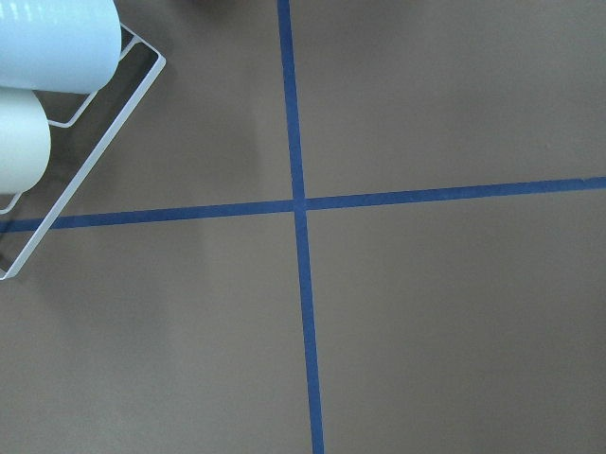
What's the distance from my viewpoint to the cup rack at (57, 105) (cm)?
34.8 centimetres.
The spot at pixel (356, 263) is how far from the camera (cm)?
34.9 centimetres.
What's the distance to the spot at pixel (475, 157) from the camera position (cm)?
33.9 centimetres.
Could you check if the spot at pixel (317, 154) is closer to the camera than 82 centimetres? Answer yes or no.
Yes.
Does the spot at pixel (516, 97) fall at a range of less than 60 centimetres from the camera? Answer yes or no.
Yes.
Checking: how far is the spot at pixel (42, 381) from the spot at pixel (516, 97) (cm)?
44.4 centimetres.
